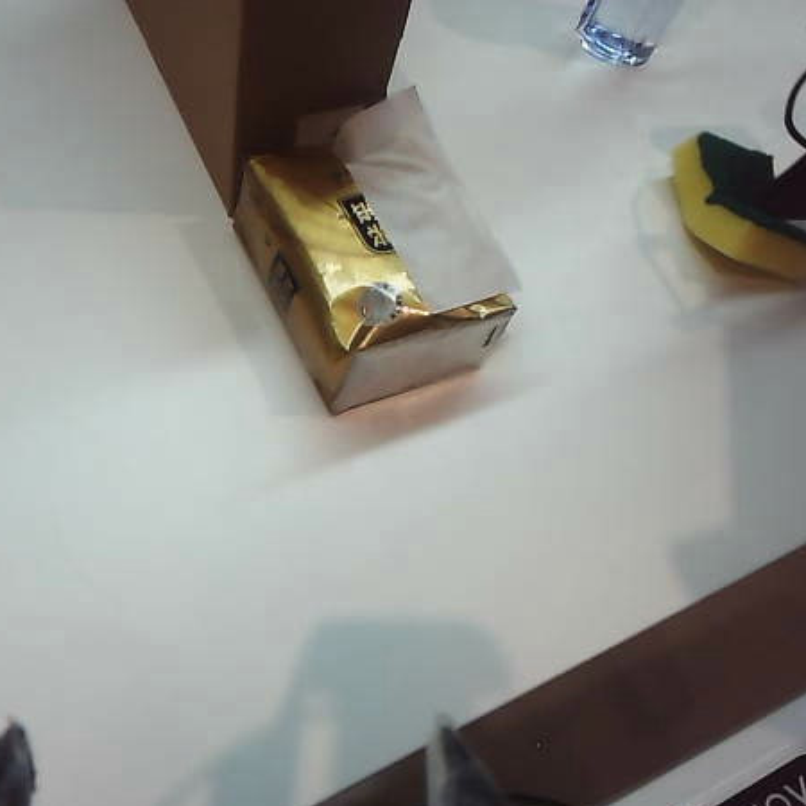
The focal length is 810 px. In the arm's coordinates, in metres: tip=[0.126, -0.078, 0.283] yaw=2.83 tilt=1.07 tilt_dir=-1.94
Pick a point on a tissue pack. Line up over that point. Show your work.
Tissue pack: at (368, 332)
Where the gripper would land: below the image
Gap right in the image ≈ 0.057 m
Gap up in the image ≈ 0.231 m
Image right, in the arm's axes = (cos(yaw), sin(yaw)) = (cos(2.83), sin(2.83)) = (-0.952, 0.307)
Image up, in the arm's axes = (-sin(yaw), cos(yaw)) = (-0.307, -0.952)
Move = gap right × image right + gap up × image up = 0.057 × (-0.952, 0.307) + 0.231 × (-0.307, -0.952) = (-0.125, -0.202) m
Goal = tip + move = (0.126, -0.078) + (-0.125, -0.202) = (0.001, -0.280) m
Distance to move = √((-0.125)² + (-0.202)²) = 0.238 m
Lined up before the move (within 0.02 m)? 0.238 ≥ 0.02, so no
